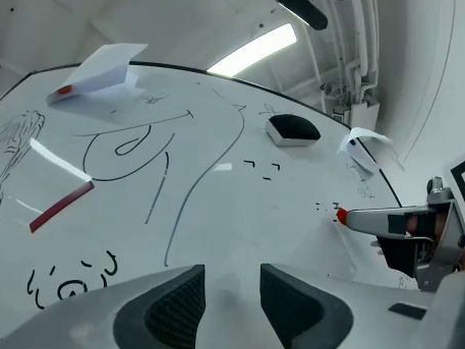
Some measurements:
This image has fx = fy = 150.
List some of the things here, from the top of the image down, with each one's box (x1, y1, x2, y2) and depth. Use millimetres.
1. black whiteboard eraser: [266, 114, 321, 147]; 244 mm
2. folded white paper: [339, 127, 397, 174]; 423 mm

